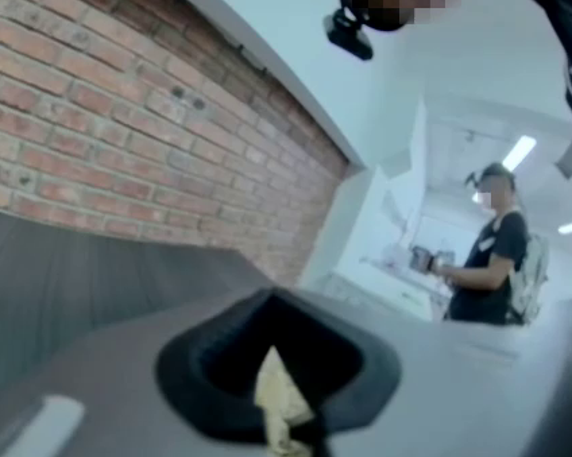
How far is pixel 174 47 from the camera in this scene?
339 mm

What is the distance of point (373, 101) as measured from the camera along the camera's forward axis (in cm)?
94.4

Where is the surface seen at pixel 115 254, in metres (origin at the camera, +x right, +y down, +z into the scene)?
(-0.392, 0.076, 0.388)

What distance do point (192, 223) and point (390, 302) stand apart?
3.092ft

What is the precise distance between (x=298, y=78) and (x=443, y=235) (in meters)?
3.694

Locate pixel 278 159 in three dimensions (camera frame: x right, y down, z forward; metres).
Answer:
(-0.028, -0.276, 0.781)

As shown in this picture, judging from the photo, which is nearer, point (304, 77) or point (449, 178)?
point (304, 77)

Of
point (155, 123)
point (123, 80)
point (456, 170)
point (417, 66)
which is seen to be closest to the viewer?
point (123, 80)

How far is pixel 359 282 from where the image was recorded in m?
1.085

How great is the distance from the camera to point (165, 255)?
50.5cm

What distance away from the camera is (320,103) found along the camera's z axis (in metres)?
0.637

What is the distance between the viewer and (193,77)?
0.414 meters

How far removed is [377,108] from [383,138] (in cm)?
18.9

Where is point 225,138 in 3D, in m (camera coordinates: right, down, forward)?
(-0.187, -0.280, 0.572)

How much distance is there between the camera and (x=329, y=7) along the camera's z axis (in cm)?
46.6

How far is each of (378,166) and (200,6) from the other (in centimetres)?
119.1

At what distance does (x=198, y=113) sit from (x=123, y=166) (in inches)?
9.86

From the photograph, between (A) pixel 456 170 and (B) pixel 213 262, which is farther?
(A) pixel 456 170

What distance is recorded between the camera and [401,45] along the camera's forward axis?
3.316 ft

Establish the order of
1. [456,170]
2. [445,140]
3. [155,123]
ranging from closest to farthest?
[155,123] → [445,140] → [456,170]

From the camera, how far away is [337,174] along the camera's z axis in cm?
119.5

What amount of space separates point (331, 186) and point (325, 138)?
0.319m

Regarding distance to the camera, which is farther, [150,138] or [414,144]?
[414,144]
